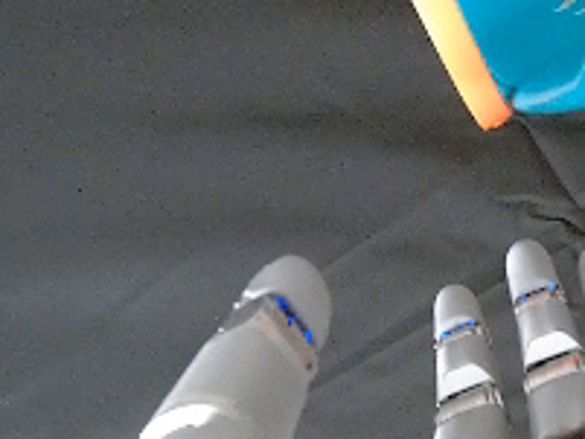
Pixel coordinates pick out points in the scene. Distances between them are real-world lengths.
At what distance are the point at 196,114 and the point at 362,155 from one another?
19.4 cm

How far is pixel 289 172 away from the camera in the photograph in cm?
64.8

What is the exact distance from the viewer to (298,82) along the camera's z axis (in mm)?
674

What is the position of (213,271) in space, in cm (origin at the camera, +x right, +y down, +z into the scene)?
(-6.9, 4.8, 66.0)

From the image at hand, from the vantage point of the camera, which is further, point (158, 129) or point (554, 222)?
point (158, 129)

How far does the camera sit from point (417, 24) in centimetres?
62.7

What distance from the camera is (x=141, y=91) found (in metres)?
0.766

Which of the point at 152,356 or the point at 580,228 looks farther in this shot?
the point at 152,356

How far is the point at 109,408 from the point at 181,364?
3.37 inches

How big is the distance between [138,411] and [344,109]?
0.329 metres

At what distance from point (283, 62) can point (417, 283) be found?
0.857 ft

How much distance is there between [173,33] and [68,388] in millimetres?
355

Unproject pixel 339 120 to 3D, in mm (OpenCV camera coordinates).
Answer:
(49, -86, 639)

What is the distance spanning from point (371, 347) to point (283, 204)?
6.23 inches

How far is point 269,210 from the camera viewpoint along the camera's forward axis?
64.8cm

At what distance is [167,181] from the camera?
716mm

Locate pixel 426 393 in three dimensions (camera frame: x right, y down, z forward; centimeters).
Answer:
(11.2, 13.5, 52.8)

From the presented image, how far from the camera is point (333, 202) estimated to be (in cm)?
61.7

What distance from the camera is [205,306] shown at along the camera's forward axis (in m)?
0.654

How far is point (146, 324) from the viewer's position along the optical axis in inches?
26.79
